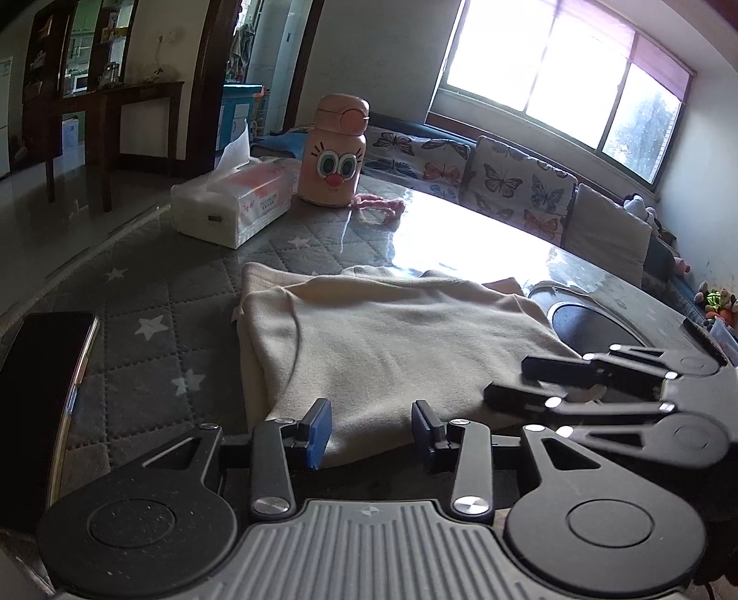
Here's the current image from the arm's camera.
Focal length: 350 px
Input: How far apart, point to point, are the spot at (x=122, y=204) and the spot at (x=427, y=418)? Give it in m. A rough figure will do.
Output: 2.4
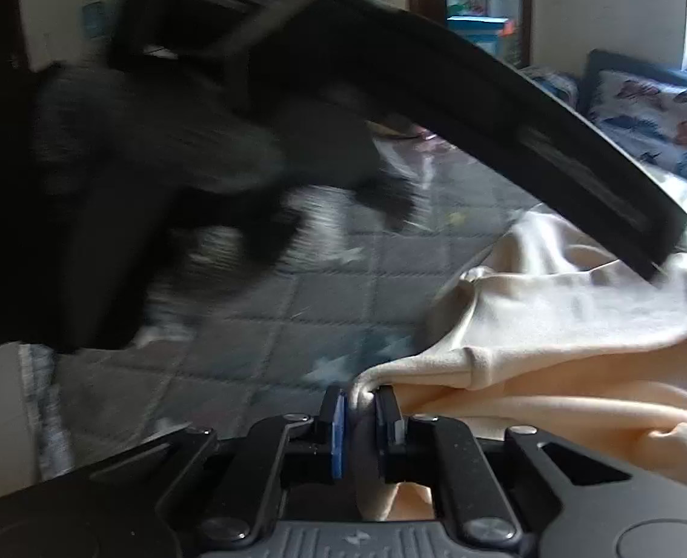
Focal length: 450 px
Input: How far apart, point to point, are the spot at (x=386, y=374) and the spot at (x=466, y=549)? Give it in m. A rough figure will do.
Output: 0.1
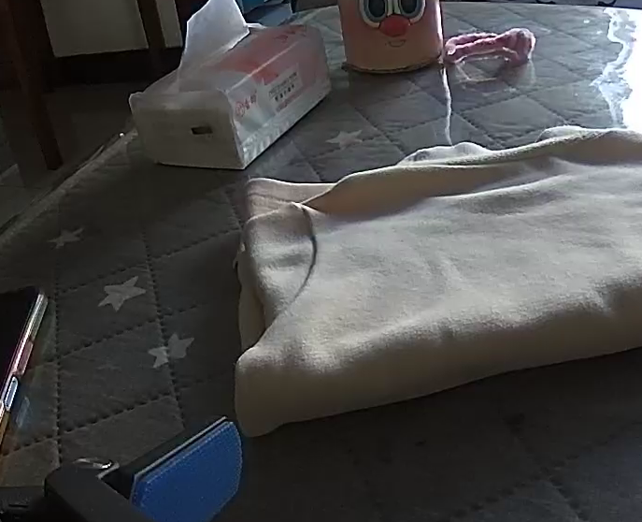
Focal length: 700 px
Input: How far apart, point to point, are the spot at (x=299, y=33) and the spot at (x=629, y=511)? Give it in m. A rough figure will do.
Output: 0.4
